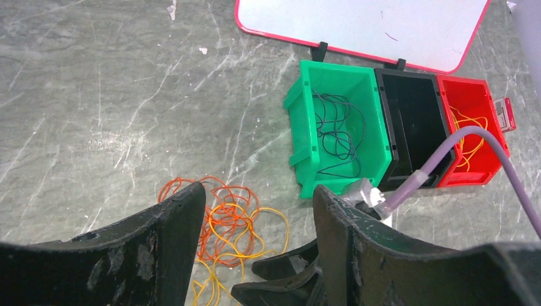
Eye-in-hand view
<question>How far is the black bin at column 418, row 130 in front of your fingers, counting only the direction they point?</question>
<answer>Still 248mm.</answer>
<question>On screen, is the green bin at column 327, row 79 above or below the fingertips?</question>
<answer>In the image, the green bin at column 327, row 79 is above the fingertips.</answer>
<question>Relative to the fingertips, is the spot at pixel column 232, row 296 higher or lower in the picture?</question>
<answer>In the picture, the spot at pixel column 232, row 296 appears lower than the fingertips.</answer>
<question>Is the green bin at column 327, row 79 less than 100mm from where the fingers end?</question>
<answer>No</answer>
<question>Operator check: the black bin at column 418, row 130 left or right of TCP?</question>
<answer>Going by the photo, right.</answer>
